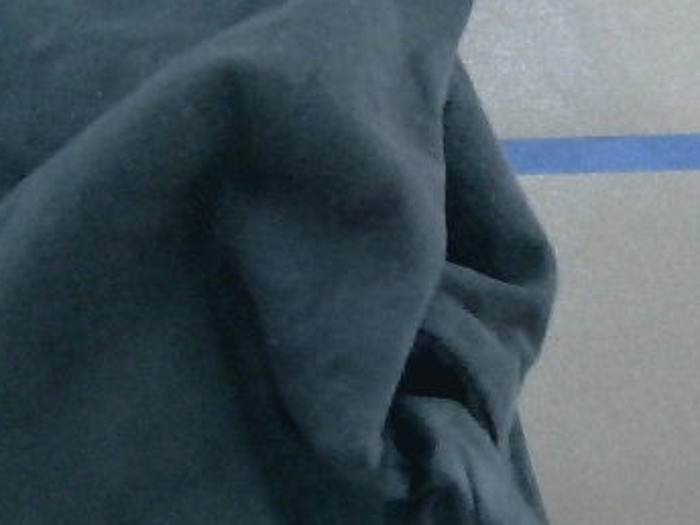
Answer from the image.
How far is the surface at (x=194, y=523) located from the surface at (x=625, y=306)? 11.4 cm
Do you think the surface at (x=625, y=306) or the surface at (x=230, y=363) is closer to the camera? The surface at (x=230, y=363)
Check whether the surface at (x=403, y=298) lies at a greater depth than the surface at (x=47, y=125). No
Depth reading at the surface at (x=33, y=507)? 15.2 cm
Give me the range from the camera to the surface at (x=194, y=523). 15.8 cm
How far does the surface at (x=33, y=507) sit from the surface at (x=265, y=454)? 3.9 cm
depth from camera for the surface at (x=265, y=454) 16.2 cm
